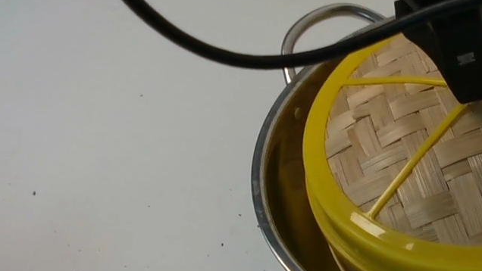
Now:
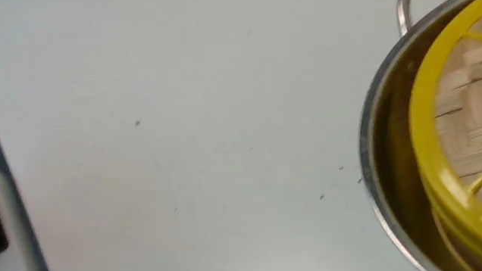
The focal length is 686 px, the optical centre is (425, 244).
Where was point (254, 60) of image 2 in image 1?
[143, 125]
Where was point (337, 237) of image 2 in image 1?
out of view
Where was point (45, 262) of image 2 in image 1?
out of view
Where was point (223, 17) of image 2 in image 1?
[110, 87]
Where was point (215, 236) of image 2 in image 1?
out of view
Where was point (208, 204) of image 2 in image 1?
[109, 266]
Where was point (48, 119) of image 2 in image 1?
out of view
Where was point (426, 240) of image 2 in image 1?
out of view
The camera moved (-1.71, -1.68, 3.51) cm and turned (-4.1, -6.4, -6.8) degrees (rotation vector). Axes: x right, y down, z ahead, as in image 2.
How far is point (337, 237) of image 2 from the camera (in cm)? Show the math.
In image 1: out of view, so can't triangulate
Depth: about 47.1 cm
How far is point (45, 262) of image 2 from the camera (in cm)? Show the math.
In image 1: out of view, so can't triangulate
Depth: about 50.5 cm
